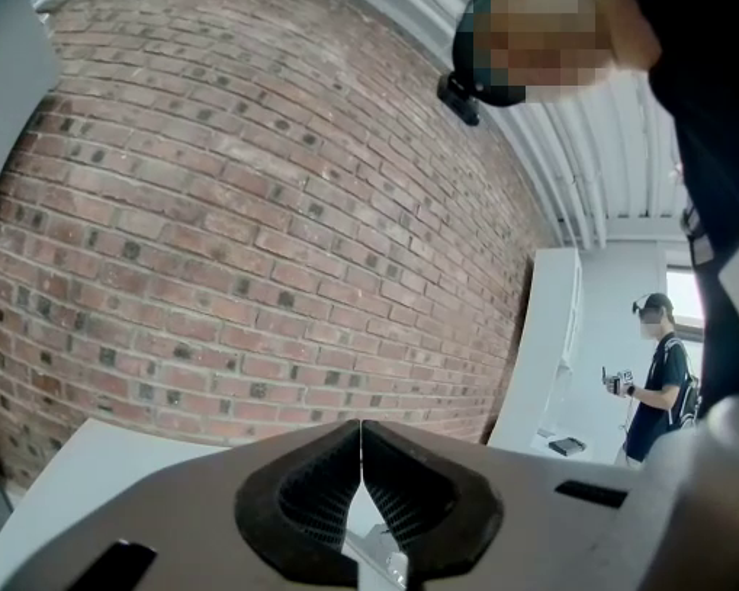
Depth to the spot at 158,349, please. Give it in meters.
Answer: 0.337 m.
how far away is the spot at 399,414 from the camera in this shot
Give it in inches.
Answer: 28.2 in.
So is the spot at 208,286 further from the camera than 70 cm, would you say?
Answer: Nope.
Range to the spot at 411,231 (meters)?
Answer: 0.701 m.
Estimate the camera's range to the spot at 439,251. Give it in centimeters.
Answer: 77.9 cm.
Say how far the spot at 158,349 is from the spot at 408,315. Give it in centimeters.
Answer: 68.0 cm.
